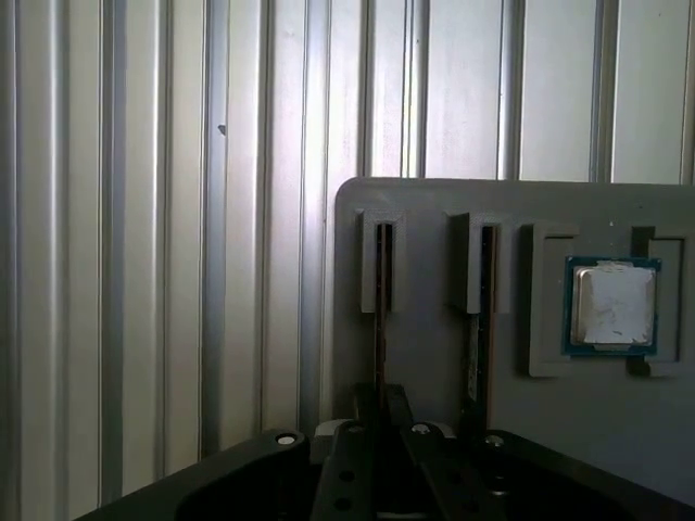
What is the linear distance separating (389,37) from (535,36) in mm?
60

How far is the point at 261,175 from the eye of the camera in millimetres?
170

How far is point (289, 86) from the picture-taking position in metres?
0.170

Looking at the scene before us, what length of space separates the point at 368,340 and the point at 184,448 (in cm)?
8.8

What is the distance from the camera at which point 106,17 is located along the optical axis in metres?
0.166

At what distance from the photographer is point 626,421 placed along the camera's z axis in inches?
6.81

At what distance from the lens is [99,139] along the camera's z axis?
0.549 feet

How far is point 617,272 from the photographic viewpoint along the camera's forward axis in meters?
0.158

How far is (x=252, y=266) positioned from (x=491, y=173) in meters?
0.103

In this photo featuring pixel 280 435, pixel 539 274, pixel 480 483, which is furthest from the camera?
pixel 539 274

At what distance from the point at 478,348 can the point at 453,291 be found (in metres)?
0.024

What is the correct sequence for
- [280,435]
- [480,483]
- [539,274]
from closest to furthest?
1. [480,483]
2. [280,435]
3. [539,274]

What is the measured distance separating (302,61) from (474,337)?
0.417ft

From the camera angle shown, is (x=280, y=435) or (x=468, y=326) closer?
(x=280, y=435)

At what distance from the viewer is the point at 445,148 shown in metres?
0.173

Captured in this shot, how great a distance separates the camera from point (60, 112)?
0.166 metres

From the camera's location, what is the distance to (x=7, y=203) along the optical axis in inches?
6.56

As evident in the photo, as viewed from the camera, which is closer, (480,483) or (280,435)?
(480,483)

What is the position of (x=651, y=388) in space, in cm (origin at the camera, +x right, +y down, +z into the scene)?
(12.3, 5.0, 17.3)

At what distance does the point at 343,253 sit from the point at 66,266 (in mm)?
110

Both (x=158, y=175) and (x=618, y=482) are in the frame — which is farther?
(x=158, y=175)

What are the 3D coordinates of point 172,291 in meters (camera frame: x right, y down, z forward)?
(-0.070, 0.010, 0.171)

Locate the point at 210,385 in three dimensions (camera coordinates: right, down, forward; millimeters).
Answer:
(-56, 49, 173)
